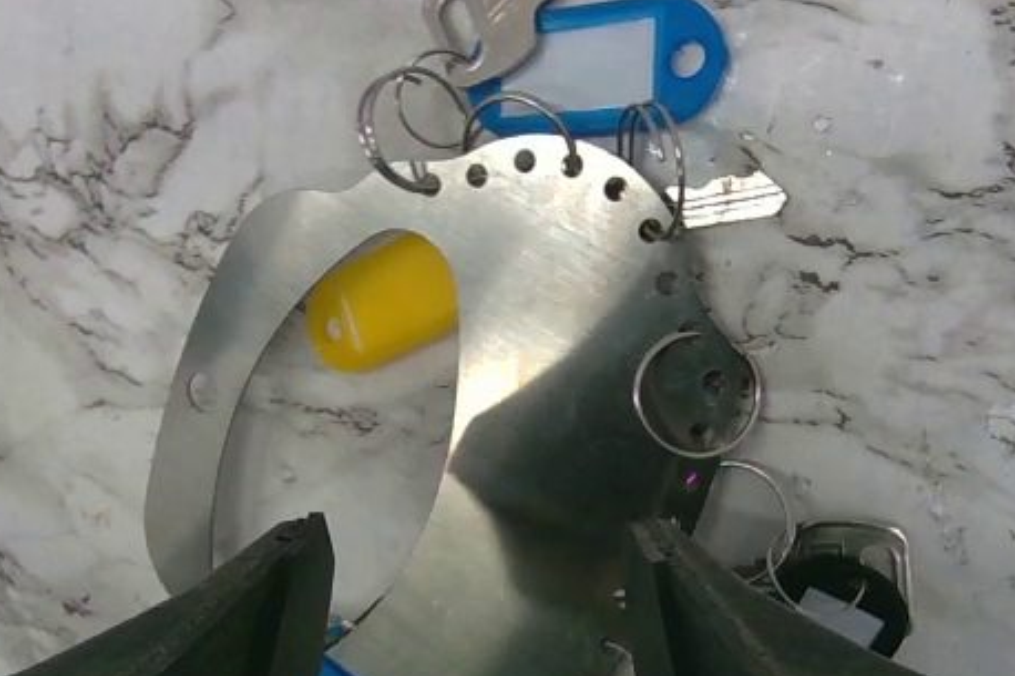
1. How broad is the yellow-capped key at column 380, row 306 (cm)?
About 2.2 centimeters.
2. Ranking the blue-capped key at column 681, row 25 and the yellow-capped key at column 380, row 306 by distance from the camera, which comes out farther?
The yellow-capped key.
